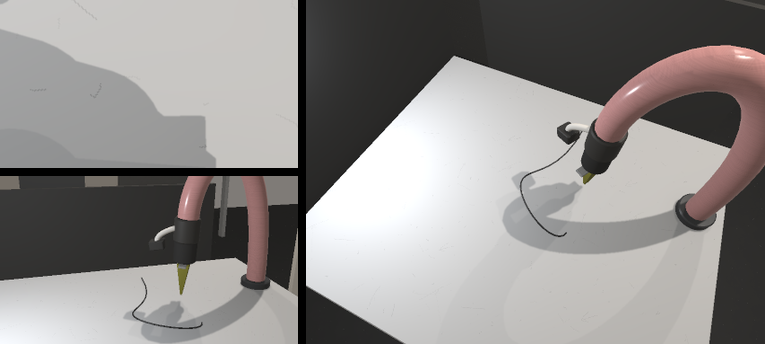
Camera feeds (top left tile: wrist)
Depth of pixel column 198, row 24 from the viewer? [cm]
Pixel column 198, row 24 sits about 15.3 centimetres away.
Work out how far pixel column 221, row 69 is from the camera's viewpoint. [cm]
15.5 centimetres or so.
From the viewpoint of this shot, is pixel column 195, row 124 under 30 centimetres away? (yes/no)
yes
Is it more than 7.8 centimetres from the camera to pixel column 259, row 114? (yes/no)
yes
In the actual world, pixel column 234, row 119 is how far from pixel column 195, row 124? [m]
That's roughly 0.019 metres.
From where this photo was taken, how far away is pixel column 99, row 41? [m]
0.157 metres, roughly.
